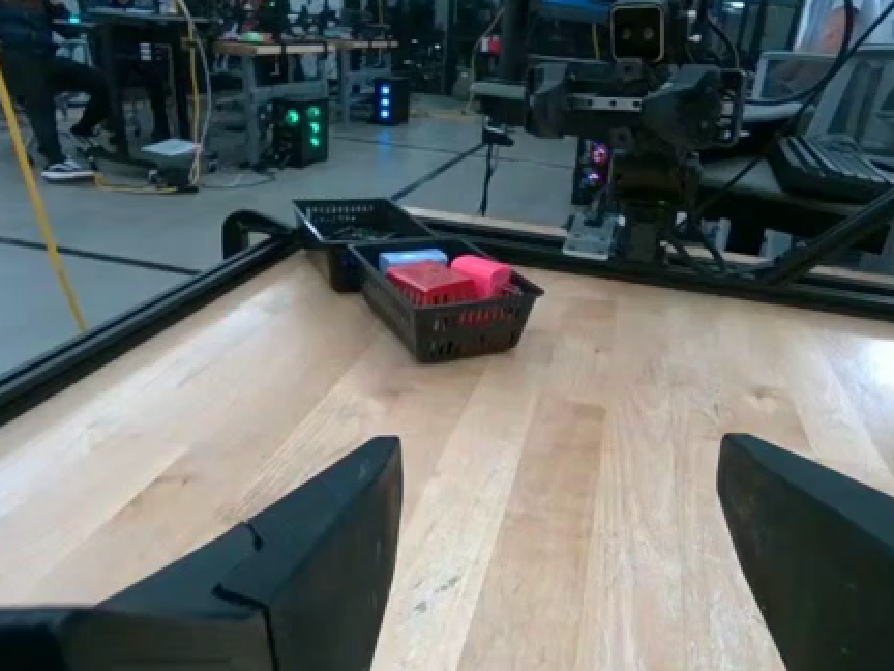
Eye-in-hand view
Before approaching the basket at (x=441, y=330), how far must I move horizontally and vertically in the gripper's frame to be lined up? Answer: 2.0 inches left, 4.3 inches down
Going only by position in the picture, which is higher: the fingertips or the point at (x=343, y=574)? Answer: the fingertips
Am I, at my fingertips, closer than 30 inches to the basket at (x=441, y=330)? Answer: yes
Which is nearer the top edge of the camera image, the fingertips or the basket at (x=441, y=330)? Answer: the basket at (x=441, y=330)
